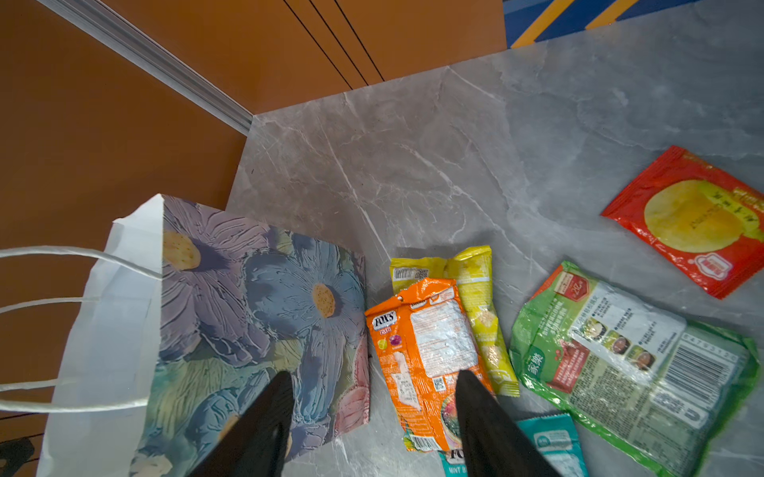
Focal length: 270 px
[request] If a crop mistakenly cut the teal packet near (554,446) out of the photo, which half was kept, right or left?
[reply] left
[request] From the camera's view, to sweep the teal packet near (554,446) away from the gripper, do you sweep to the left?
[reply] no
[request] A tray lid slides in from the camera's right side. Which is hidden first: the orange packet near (425,363) or the green packet near (628,363)?
[reply] the green packet
[request] In standard image coordinates, where y grows downward, which of the orange packet near (425,363) or the teal packet near (554,446) has the smaller y value?
[reply] the orange packet
[request] Which has fewer pixel columns between it and the image's left edge: the green packet near (628,363) or the orange packet near (425,363)?
[reply] the orange packet
